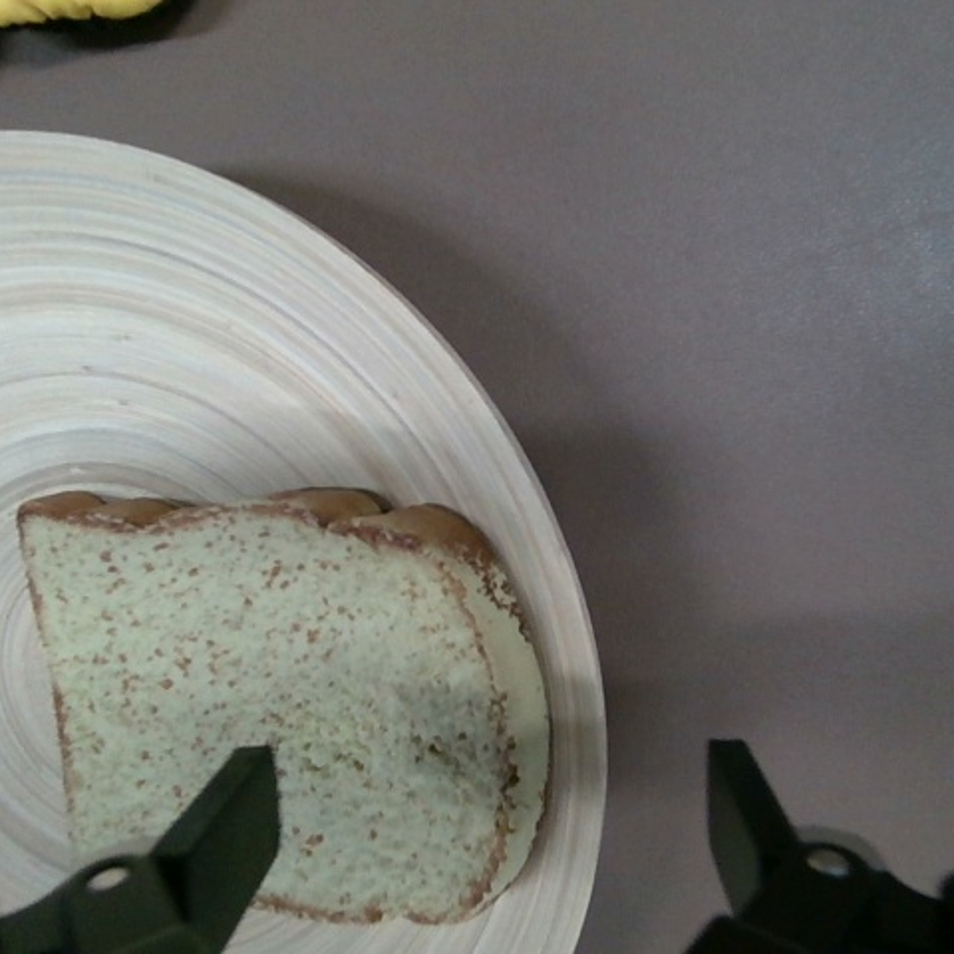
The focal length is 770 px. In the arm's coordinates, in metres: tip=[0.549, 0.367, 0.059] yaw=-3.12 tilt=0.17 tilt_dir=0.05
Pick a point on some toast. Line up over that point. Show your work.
Toast: pixel (281, 698)
Spot straight below the gripper: (502, 738)
Error right in the picture ≈ -0.057 m
Error up in the picture ≈ 0.003 m
Picture right, in the arm's axes = (cos(yaw), sin(yaw)) = (cos(-3.12), sin(-3.12)) = (-1.000, -0.022)
Picture up, in the arm's axes = (-sin(yaw), cos(yaw)) = (0.022, -1.000)
Move = error right · picture right + error up · picture up = -0.057 · (-1.000, -0.022) + 0.003 · (0.022, -1.000) = (0.057, -0.002) m
Goal = tip + move = (0.549, 0.367) + (0.057, -0.002) = (0.606, 0.365) m
Length of the move = √(0.057² + (-0.002)²) = 0.057 m
Already lined up (within 0.02 m)? 0.057 ≥ 0.02, so no
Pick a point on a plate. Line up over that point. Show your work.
Plate: pixel (203, 358)
Spot straight below the gripper: (502, 738)
Error right in the picture ≈ -0.081 m
Error up in the picture ≈ 0.088 m
Picture right, in the arm's axes = (cos(yaw), sin(yaw)) = (cos(-3.12), sin(-3.12)) = (-1.000, -0.022)
Picture up, in the arm's axes = (-sin(yaw), cos(yaw)) = (0.022, -1.000)
Move = error right · picture right + error up · picture up = -0.081 · (-1.000, -0.022) + 0.088 · (0.022, -1.000) = (0.083, -0.086) m
Goal = tip + move = (0.549, 0.367) + (0.083, -0.086) = (0.632, 0.281) m
Length of the move = √(0.083² + (-0.086)²) = 0.120 m
Already lined up (within 0.02 m)? 0.120 ≥ 0.02, so no
